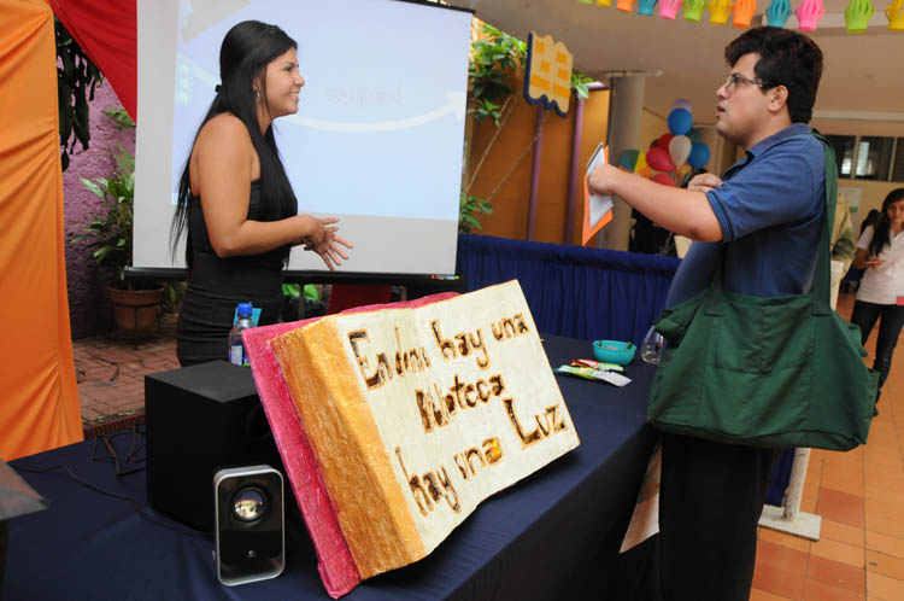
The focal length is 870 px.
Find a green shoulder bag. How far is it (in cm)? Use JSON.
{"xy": [765, 365], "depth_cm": 172.0}
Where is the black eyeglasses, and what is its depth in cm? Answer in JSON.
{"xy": [743, 80], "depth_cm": 177.2}
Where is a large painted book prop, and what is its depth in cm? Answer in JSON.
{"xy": [408, 421], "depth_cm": 128.4}
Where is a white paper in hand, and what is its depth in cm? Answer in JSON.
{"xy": [598, 199], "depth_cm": 183.3}
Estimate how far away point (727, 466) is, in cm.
177.4
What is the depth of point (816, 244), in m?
1.717
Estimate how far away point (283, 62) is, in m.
2.212
